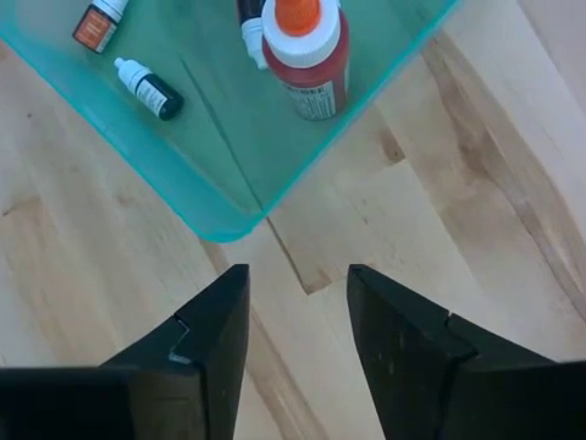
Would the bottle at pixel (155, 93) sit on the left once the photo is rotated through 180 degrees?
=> No
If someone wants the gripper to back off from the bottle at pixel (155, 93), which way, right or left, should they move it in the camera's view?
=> Right
